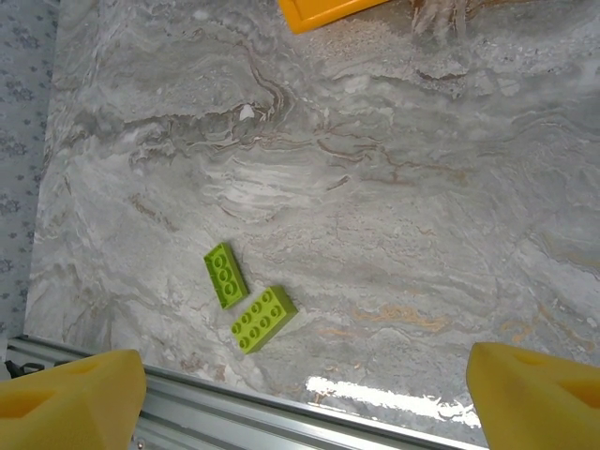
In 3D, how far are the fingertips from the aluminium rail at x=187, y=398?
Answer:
Around 14.8 inches
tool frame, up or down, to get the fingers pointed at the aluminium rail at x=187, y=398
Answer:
Down
